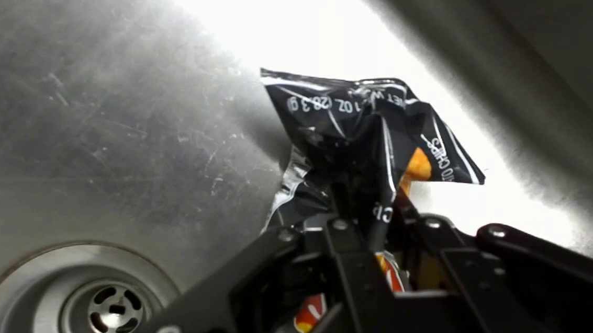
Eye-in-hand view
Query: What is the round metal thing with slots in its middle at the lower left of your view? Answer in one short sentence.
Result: It is a sink drain.
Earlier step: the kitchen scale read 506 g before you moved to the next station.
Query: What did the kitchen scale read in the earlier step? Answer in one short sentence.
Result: The kitchen scale read 506 g.
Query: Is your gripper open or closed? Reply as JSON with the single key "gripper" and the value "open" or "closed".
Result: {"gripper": "closed"}
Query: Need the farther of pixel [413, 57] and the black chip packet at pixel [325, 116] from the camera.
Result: pixel [413, 57]
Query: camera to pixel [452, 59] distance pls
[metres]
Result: approx. 0.216m
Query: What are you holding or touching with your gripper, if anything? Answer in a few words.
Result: A black chip bag
